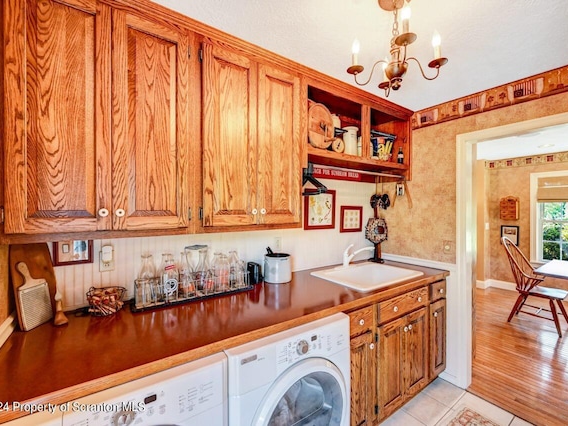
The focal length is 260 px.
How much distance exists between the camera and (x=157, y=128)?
1230mm

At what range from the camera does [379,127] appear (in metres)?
2.55

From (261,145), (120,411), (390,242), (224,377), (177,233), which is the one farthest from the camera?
(390,242)

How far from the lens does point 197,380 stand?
0.91 meters

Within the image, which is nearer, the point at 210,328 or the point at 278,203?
the point at 210,328

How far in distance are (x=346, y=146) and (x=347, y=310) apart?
1204mm

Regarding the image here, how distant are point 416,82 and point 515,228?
13.9ft

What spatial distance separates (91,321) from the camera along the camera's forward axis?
121 centimetres

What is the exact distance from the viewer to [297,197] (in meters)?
1.67

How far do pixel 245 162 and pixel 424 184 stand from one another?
170 cm

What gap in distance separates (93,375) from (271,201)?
1.07 m

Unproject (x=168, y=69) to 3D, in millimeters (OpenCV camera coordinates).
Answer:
(-545, -681, 1260)

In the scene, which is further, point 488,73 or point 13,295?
point 488,73

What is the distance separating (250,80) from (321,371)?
5.08ft

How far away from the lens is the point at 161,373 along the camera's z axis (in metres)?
0.89

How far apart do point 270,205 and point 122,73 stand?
93 cm

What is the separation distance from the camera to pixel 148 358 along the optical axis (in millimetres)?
904

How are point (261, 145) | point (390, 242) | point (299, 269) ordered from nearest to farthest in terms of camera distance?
point (261, 145), point (299, 269), point (390, 242)

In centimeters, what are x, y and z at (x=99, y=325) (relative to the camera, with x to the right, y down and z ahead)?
(-80, 49, 117)

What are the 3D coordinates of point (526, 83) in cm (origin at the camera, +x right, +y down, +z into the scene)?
(166, -89, 174)

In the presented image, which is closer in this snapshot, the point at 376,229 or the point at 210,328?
the point at 210,328

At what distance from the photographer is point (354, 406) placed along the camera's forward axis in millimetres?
1455

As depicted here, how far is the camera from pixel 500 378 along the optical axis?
2155 millimetres
